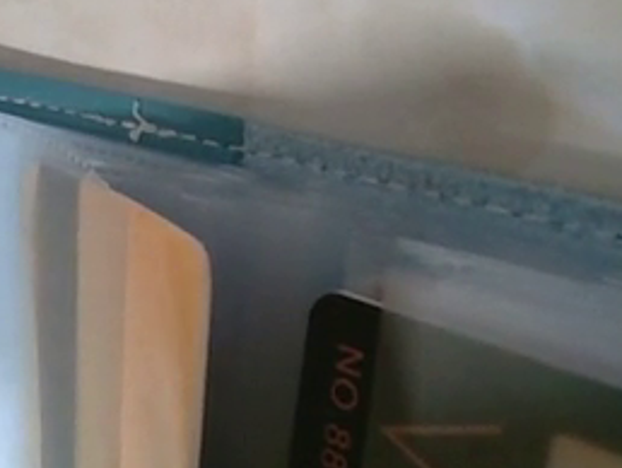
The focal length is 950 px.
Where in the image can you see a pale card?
(133, 365)

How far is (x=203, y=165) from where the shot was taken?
0.102 m

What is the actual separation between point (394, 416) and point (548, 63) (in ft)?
0.107

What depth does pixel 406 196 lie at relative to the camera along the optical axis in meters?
0.088

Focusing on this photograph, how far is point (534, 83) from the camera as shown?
8.3 cm

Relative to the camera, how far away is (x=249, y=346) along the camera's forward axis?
0.333 feet

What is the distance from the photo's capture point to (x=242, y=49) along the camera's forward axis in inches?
3.88

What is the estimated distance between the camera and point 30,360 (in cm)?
12.0

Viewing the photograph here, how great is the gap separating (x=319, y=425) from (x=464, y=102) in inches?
1.29

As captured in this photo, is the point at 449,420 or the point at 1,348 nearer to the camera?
the point at 449,420

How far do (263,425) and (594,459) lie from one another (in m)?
0.037

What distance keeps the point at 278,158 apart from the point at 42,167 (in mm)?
35

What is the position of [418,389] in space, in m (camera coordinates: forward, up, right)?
(0.085, -0.014, 0.009)

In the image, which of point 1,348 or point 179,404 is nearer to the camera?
point 179,404

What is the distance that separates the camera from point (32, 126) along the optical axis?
114 mm

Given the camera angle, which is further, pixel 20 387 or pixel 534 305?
pixel 20 387

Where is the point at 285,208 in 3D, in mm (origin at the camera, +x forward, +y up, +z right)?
(96, 2, -3)

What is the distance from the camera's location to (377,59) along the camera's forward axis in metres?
0.090
